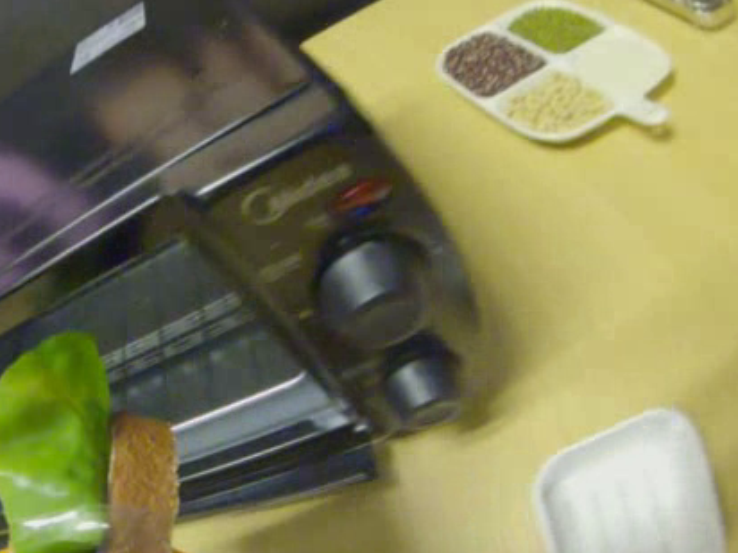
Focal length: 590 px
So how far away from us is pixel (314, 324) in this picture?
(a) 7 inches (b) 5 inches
a
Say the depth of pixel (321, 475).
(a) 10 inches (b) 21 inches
a
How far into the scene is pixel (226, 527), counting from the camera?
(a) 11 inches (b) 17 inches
a
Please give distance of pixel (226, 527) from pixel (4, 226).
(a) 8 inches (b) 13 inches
a
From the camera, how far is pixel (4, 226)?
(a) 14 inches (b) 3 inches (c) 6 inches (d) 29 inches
c
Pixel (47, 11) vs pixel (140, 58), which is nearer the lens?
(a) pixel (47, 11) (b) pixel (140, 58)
b
